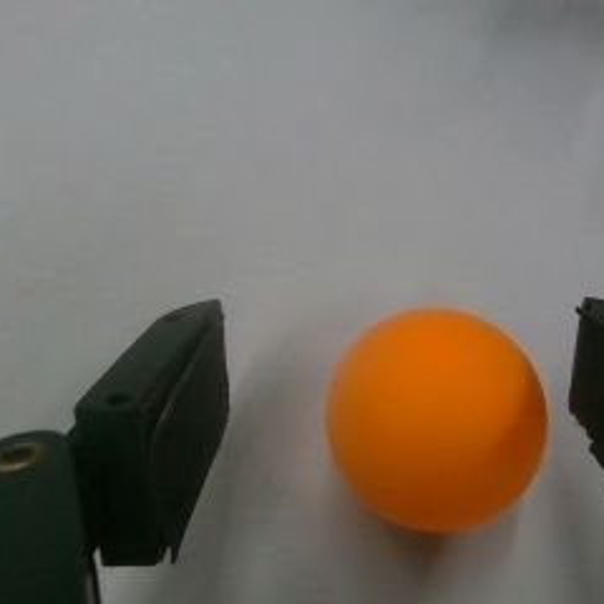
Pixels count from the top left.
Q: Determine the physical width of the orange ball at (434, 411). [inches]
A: 1.5
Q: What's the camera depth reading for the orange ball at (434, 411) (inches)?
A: 3.6
